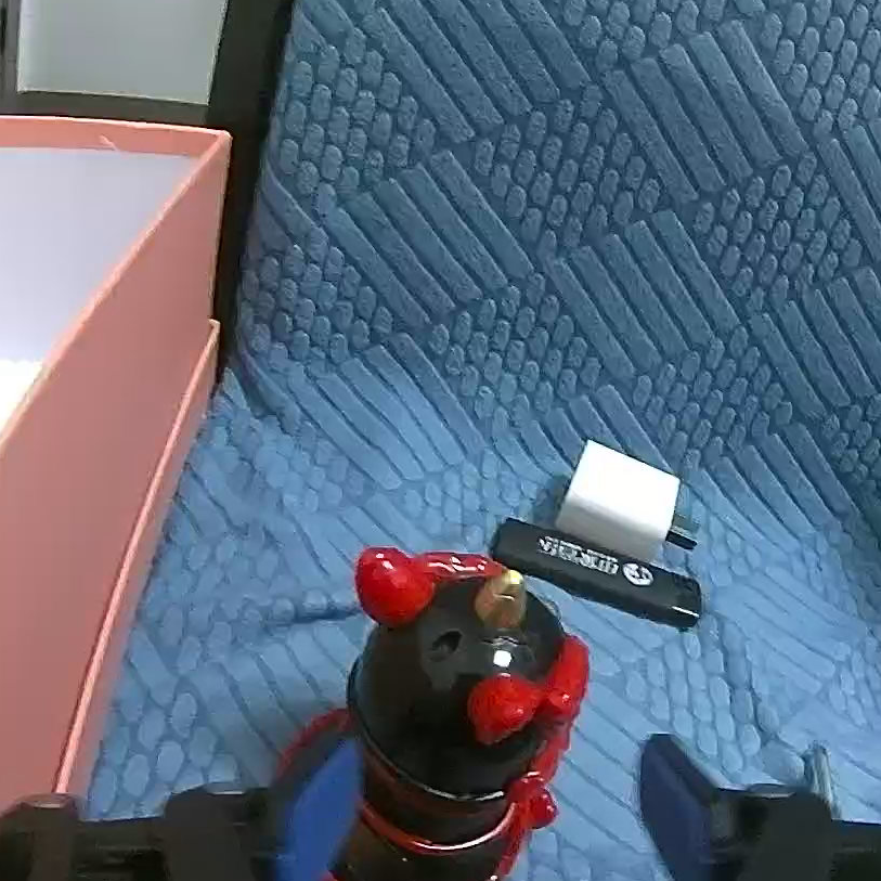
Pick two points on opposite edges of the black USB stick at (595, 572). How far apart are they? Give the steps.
True span ≈ 8.8 cm
Edges: (492, 537), (703, 610)
Span in pixels = sqrt((703 - 492)^2 + (610 - 537)^2) = 223 px
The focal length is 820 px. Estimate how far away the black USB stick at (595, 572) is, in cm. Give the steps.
Distance = focal length * true span / span in pixels = 820 * 8.8 / 223 = 32.4 cm
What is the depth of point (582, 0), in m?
0.243
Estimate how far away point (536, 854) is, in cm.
23.2
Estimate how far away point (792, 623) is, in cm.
33.8
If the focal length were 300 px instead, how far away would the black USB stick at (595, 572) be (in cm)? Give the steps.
Distance = focal length * true span / span in pixels = 300 * 8.8 / 223 = 11.8 cm
